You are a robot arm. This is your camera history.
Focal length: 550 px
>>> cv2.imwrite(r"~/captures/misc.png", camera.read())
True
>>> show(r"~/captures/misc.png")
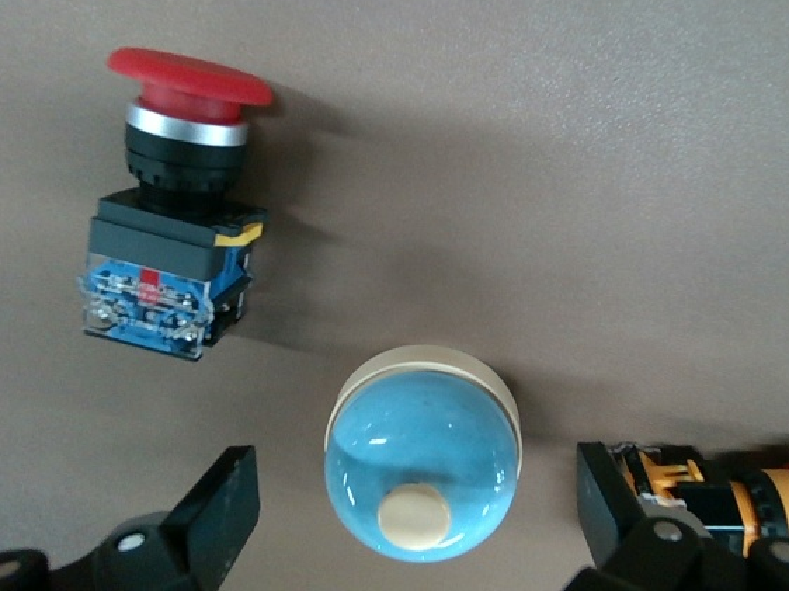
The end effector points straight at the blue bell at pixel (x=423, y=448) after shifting 0.3 cm to the right and 0.9 cm up.
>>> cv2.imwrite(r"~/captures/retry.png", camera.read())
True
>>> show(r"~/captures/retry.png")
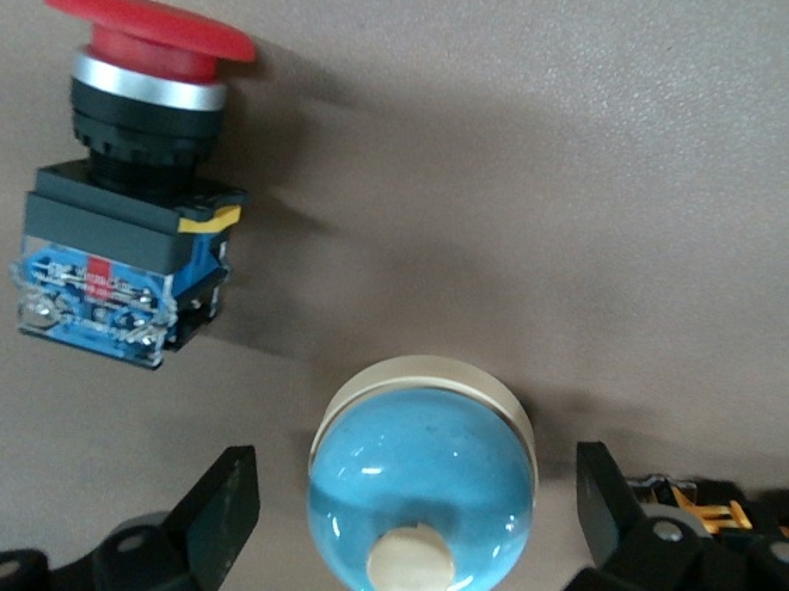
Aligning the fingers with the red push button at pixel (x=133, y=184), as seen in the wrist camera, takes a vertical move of 8.0 cm up.
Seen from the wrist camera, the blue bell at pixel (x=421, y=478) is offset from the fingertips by 0.3 cm to the right.
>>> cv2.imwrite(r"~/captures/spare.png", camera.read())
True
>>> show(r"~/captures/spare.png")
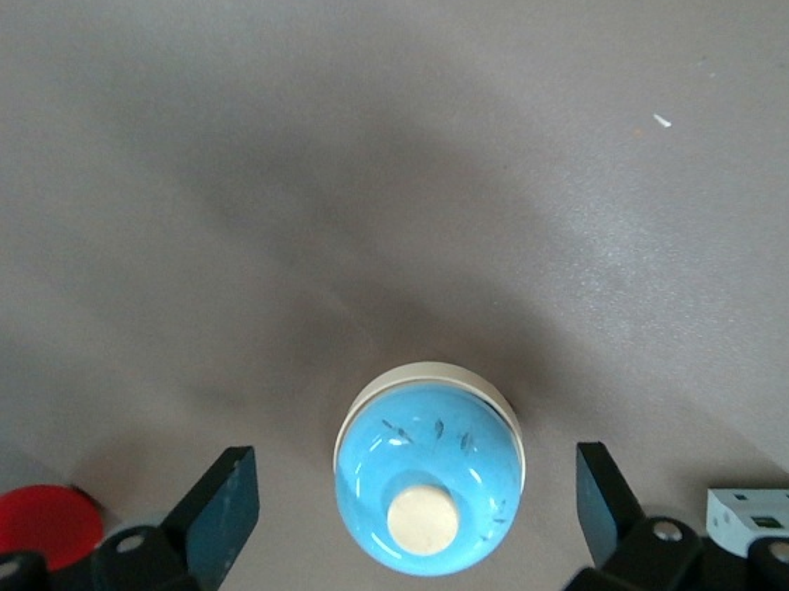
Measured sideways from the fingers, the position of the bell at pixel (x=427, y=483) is 0.4 cm to the right.
